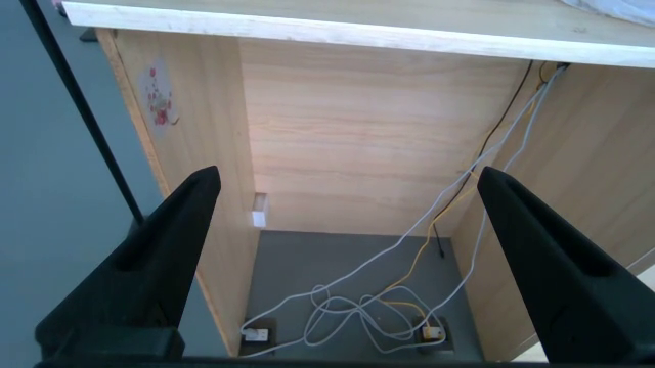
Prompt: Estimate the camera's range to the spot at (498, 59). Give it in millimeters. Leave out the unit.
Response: 805

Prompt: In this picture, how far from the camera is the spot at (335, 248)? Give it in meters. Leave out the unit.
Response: 1.229

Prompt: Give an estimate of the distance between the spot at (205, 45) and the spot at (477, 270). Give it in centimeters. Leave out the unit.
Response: 100.9

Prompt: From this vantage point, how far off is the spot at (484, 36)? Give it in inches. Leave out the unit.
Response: 9.8

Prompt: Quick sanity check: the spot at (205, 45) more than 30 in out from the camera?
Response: No

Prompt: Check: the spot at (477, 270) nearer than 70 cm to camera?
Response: No

